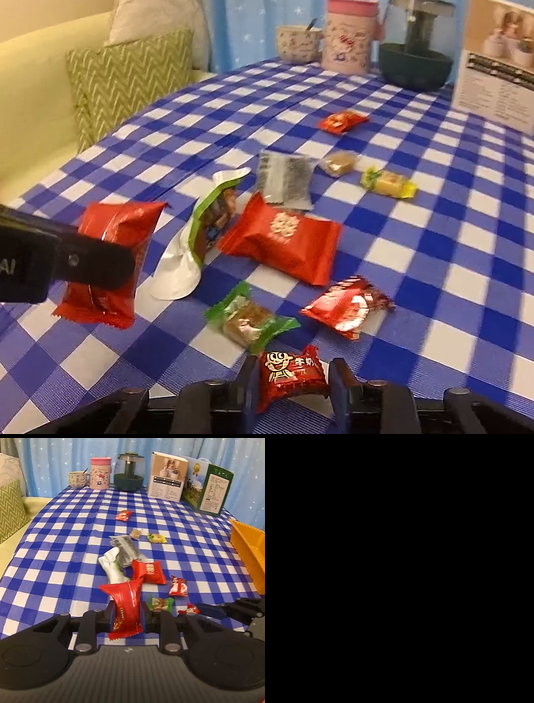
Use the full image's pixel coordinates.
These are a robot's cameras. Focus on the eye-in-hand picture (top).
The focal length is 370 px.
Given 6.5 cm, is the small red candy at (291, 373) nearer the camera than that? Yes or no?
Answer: no
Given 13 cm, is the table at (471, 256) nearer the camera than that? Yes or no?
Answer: no
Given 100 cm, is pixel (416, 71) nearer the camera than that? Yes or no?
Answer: yes
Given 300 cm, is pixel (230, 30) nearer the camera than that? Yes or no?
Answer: yes
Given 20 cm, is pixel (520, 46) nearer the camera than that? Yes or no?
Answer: no
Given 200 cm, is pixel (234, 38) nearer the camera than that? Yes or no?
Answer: yes
